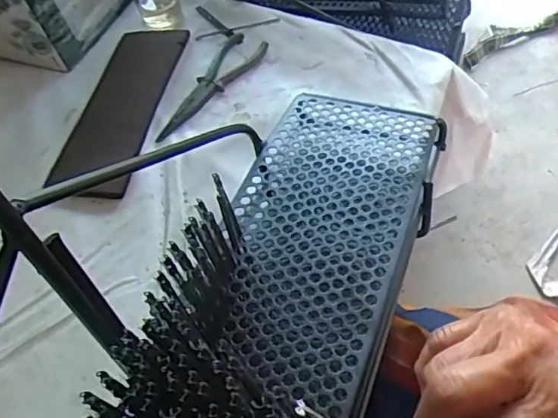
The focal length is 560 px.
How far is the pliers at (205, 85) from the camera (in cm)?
65.7
